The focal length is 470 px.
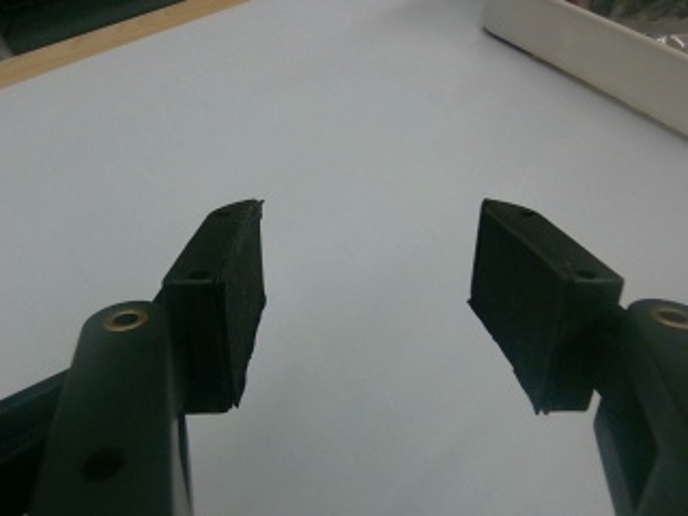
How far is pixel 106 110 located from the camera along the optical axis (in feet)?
1.010

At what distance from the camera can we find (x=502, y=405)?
19.8 centimetres

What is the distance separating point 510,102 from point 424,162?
9.4cm

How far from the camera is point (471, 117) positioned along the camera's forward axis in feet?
1.038

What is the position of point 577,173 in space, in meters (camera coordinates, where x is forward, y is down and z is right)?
(0.287, -0.052, 0.143)

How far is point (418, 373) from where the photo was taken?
0.673 ft

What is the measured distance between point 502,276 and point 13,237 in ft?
0.827

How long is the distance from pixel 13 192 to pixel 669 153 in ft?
1.321

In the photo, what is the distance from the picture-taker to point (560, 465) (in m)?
0.184

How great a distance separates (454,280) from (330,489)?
0.375ft

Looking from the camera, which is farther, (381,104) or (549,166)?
(381,104)

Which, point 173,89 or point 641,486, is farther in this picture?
point 173,89

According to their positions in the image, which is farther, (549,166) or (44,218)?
(549,166)

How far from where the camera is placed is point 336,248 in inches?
9.63

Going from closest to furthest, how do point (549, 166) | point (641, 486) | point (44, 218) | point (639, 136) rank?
point (641, 486) → point (44, 218) → point (549, 166) → point (639, 136)

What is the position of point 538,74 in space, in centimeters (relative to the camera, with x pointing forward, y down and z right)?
(35.0, -13.8, 14.6)

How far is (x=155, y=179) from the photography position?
0.271 m

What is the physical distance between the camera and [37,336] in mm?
207

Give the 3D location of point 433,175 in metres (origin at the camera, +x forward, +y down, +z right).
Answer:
(0.280, -0.050, 0.053)

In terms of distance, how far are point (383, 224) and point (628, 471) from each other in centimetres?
19.6

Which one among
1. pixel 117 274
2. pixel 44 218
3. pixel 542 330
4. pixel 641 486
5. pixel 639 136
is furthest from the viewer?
pixel 639 136

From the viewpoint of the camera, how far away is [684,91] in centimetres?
29.5

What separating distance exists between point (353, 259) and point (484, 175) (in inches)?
4.06
